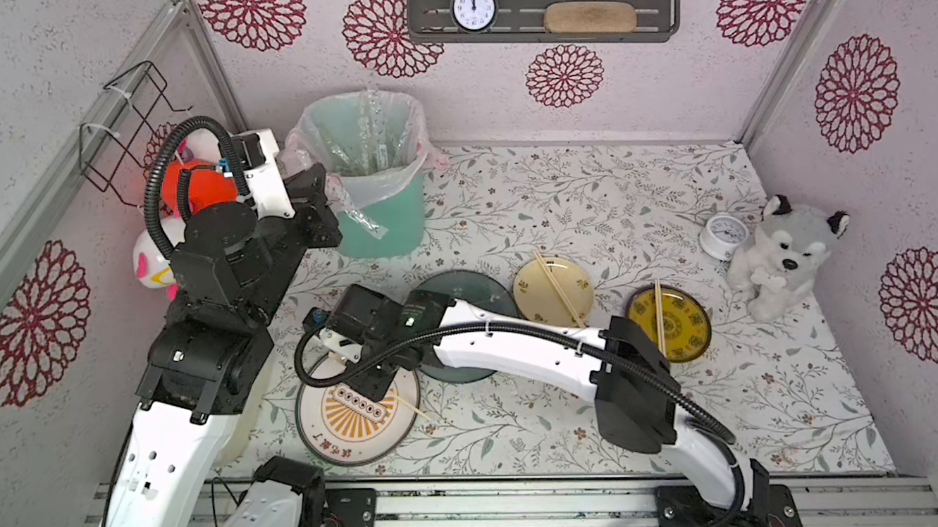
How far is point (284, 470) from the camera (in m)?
0.671
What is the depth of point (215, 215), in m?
0.443
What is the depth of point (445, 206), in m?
1.129
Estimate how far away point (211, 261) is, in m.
0.410
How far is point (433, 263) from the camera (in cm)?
103.7
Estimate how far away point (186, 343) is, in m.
0.437
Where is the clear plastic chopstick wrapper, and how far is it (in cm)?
(375, 229), 66.7 cm
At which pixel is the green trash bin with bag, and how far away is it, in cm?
(374, 152), 93.1 cm
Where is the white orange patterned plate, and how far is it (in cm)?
(338, 420), 83.9 cm
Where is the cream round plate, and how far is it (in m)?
(536, 298), 0.971 m
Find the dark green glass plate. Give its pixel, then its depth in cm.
(476, 289), 98.7 cm
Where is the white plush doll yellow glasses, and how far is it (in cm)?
(155, 270), 80.9 cm
